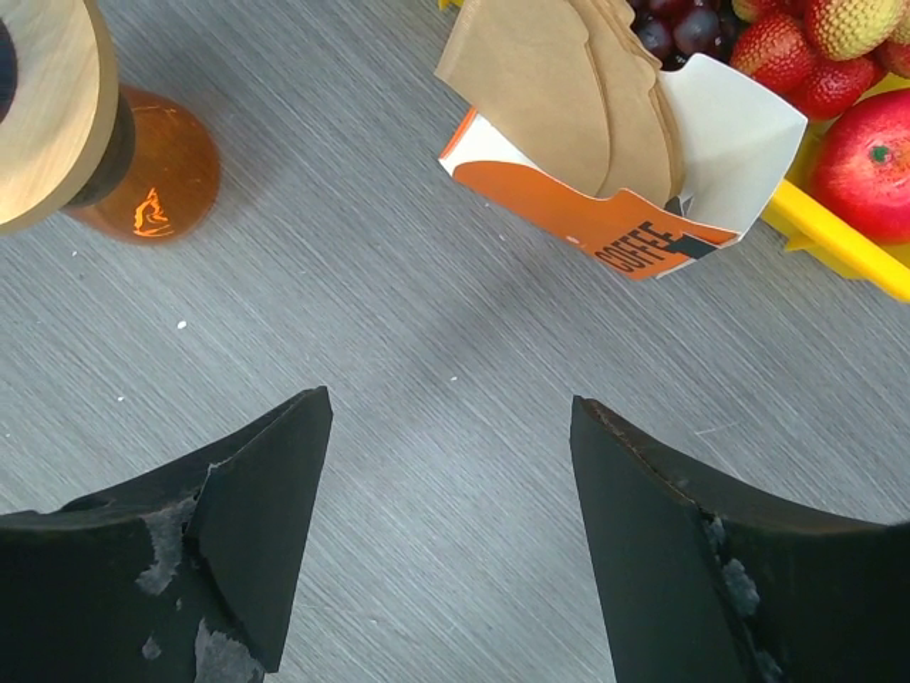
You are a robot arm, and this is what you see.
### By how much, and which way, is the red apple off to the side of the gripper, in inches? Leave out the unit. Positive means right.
8.0

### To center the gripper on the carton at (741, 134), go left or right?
right

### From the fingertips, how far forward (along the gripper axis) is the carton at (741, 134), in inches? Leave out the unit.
5.4

